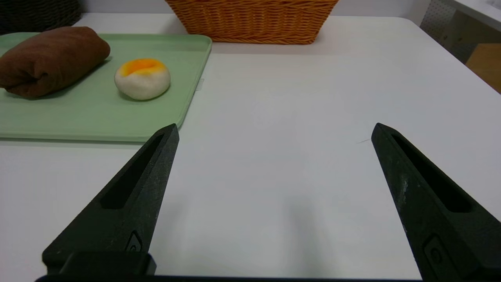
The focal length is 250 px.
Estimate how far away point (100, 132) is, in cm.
27.2
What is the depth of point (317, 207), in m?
0.208
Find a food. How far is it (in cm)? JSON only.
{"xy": [143, 75], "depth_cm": 29.8}
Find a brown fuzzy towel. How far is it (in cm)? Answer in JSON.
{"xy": [56, 56], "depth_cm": 30.0}
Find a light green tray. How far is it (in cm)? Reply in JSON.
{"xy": [86, 112], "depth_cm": 29.6}
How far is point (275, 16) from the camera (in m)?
0.395
